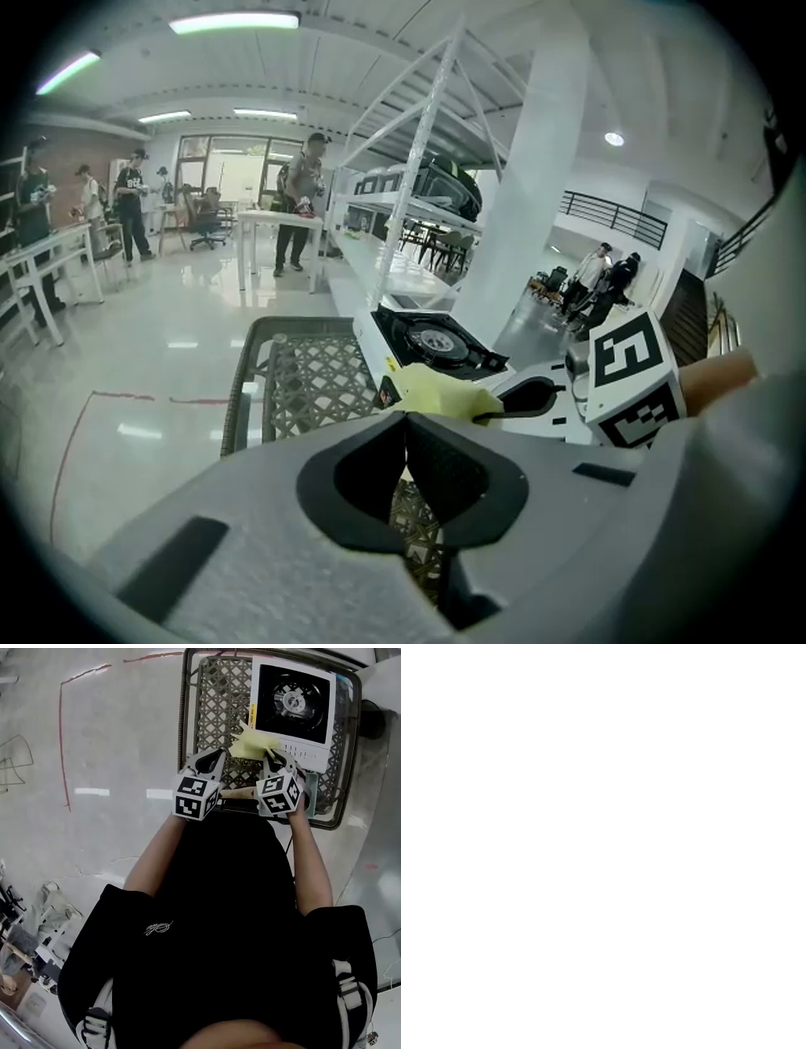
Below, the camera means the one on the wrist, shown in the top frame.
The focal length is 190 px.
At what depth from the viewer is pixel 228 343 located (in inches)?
40.69

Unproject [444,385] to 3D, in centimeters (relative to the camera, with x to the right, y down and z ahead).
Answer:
(3.8, 6.4, 17.1)

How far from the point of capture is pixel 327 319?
46.8 centimetres

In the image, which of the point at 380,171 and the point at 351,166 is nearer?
the point at 380,171

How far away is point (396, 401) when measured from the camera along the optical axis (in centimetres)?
23.7

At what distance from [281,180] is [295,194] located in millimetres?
307

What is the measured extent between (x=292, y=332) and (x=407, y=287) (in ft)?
2.27

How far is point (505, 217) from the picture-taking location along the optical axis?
2.450 ft

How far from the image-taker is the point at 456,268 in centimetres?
390.1

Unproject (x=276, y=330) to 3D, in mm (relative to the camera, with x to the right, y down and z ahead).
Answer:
(-285, 28, 378)

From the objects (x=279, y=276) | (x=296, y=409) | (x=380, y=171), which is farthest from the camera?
(x=279, y=276)

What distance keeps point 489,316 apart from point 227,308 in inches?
79.91

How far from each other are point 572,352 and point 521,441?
0.447ft

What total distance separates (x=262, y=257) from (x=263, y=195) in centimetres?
260.0

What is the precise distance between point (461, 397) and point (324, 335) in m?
0.36

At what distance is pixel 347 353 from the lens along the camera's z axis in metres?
0.40

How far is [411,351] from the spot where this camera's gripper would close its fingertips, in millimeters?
212

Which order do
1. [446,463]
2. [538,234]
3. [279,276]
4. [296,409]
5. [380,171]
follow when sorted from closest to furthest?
[446,463], [296,409], [538,234], [380,171], [279,276]

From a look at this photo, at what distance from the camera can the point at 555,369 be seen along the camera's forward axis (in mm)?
167

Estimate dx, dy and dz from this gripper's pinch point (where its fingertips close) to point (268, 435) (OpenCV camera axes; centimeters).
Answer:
(-19.1, 10.8, 9.0)

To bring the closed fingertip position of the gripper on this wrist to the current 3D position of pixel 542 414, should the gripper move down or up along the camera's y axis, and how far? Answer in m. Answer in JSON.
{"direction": "down", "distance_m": 0.037}

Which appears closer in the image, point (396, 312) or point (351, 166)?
point (396, 312)

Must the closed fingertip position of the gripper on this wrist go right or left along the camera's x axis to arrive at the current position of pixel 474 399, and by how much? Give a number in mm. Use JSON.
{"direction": "right", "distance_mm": 67}

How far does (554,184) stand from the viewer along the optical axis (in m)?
0.62

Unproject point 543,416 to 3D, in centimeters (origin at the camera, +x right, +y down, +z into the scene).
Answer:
(12.8, 9.1, 13.8)

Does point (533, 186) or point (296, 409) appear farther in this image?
point (533, 186)

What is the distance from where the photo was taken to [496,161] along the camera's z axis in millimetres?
708
